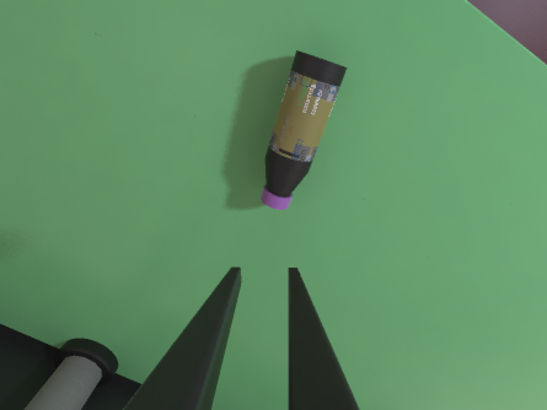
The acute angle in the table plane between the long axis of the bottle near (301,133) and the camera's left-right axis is 74 degrees.
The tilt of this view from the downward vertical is 27 degrees.
